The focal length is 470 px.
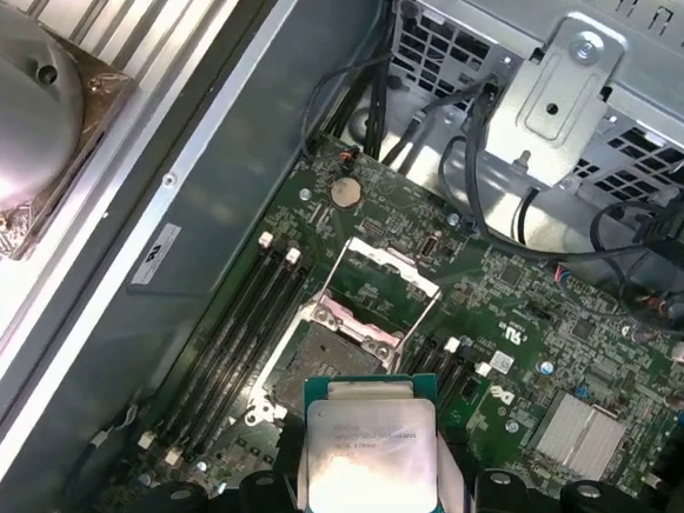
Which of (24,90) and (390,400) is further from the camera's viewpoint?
(24,90)

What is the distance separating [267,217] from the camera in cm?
31.7

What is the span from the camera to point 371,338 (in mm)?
301

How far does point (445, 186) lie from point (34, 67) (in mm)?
287

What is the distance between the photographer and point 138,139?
0.344 meters

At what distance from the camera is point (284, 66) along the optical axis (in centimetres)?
20.6

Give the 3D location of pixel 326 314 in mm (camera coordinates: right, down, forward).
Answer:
(-10, 38, 303)

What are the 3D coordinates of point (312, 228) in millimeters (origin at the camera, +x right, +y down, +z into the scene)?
(-20, -18, 315)

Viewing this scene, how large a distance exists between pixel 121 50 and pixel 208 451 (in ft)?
0.982

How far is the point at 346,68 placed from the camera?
29.1 centimetres

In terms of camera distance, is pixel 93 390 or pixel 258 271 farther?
pixel 258 271

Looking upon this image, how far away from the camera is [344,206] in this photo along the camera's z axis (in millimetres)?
311

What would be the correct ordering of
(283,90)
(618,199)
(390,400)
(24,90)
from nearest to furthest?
(390,400)
(283,90)
(24,90)
(618,199)

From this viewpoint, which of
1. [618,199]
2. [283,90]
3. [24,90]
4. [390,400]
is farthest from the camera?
[618,199]

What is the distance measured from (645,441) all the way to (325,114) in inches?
11.95

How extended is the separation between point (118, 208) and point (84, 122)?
0.715ft

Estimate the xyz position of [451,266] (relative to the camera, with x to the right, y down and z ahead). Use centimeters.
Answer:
(7.3, 0.7, 31.0)

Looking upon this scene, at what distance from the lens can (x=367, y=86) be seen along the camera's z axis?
337mm

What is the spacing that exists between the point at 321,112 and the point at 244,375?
183 mm

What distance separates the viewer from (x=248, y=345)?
308mm

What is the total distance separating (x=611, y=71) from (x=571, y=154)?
1.93 inches

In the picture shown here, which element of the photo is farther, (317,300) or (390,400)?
(317,300)

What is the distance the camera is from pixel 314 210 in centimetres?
31.6
